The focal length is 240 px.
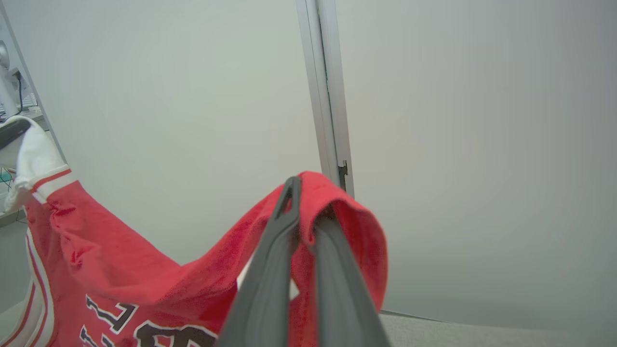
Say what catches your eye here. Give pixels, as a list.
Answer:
- red fabric [145,269]

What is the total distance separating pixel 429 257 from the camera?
55.3 cm

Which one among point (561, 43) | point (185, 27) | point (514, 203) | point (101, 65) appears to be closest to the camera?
point (561, 43)

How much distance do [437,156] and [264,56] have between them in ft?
1.363

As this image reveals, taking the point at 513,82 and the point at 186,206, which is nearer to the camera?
the point at 513,82

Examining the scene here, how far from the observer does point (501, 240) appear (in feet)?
1.602

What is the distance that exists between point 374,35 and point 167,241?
2.925ft

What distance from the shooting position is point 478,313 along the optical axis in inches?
22.12

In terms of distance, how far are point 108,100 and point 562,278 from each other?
1.250 meters

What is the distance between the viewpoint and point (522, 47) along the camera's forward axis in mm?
372

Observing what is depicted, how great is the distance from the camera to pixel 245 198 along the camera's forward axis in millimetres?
657

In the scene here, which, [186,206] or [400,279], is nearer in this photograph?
[400,279]

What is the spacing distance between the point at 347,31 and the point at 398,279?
586 mm

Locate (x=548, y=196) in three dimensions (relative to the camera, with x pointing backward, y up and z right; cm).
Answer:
(-43.3, -5.1, 46.2)

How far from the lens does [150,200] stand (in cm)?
79.3

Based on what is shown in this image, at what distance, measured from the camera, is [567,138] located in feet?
1.289

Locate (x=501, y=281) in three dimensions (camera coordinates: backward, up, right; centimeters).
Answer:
(-51.8, -25.2, 43.9)

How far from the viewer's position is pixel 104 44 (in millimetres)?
627
